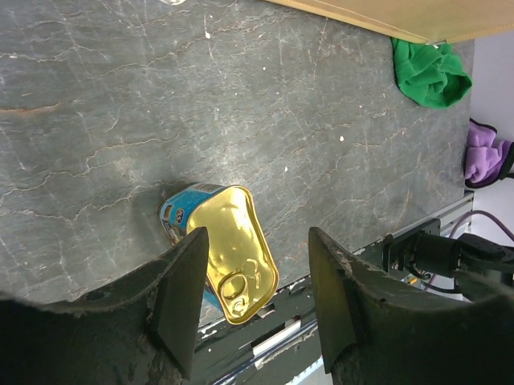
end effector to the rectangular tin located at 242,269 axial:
2.2 centimeters
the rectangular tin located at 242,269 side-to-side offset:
Left by 1.2 centimeters
